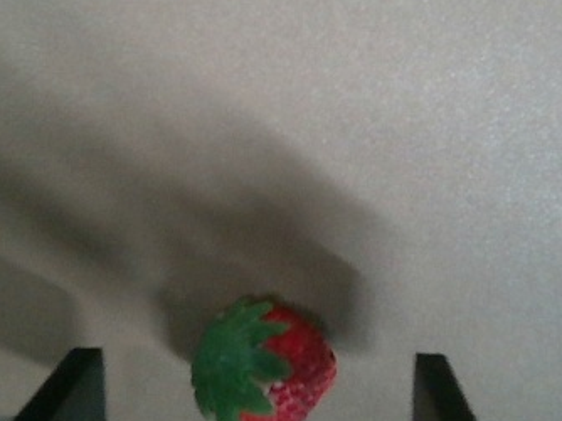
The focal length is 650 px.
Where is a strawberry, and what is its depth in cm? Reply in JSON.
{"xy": [263, 373], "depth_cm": 15.0}
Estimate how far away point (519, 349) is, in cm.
17.5
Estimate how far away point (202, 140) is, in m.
0.149
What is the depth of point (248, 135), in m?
0.150
